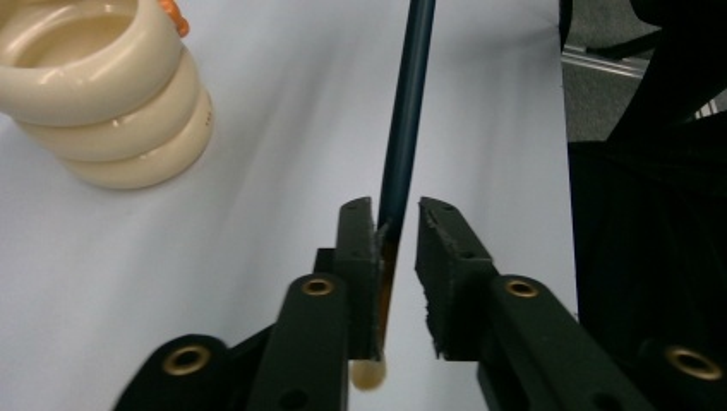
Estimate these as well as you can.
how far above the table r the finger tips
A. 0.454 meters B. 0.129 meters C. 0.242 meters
B.

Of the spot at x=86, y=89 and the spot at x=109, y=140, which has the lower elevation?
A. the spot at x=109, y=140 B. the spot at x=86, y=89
A.

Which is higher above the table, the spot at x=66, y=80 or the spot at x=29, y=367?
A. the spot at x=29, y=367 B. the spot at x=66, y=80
B.

